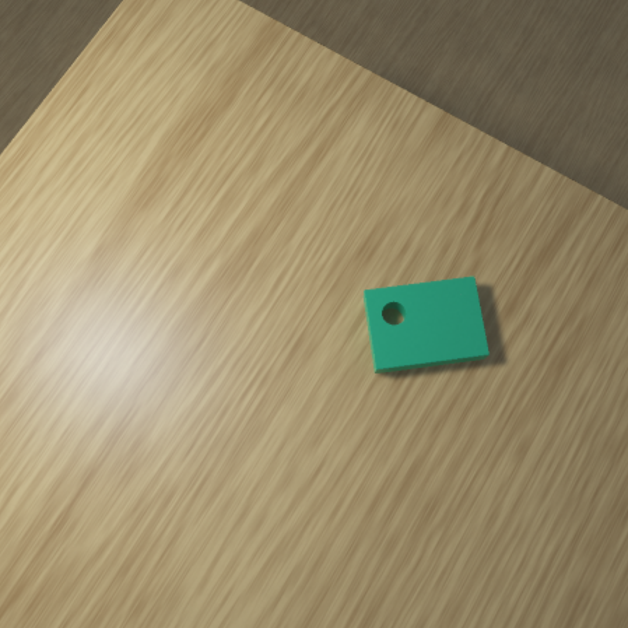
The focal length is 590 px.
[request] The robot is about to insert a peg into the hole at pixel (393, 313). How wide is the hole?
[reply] 1.9 centimetres
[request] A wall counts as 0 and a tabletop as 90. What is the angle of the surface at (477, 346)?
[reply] 90 degrees
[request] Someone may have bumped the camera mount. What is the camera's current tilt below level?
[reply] 74 degrees
